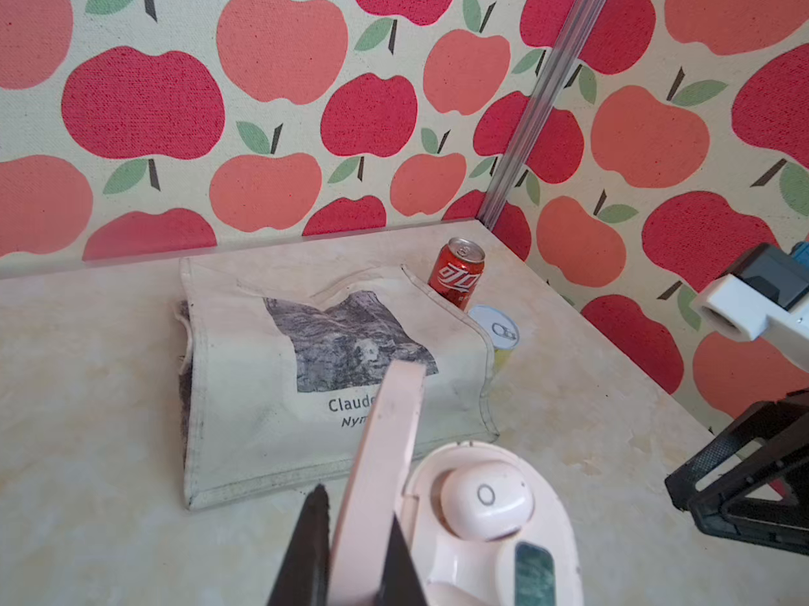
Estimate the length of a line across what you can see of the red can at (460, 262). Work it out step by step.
Physical size ≈ 8.4 cm
Opposite edges: (444, 297), (471, 241)
Size in pixels = √((471 - 444)² + (297 - 241)²) = 62 px
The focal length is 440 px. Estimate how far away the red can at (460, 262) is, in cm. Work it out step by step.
Distance from the camera = focal length × physical size / size in pixels = 440 × 8.4 / 62 = 59.6 cm
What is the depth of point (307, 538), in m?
0.077
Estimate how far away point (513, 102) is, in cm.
86.2
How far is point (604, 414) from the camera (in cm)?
60.6
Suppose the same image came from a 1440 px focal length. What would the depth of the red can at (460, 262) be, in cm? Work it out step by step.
Distance from the camera = focal length × physical size / size in pixels = 1440 × 8.4 / 62 = 195.1 cm
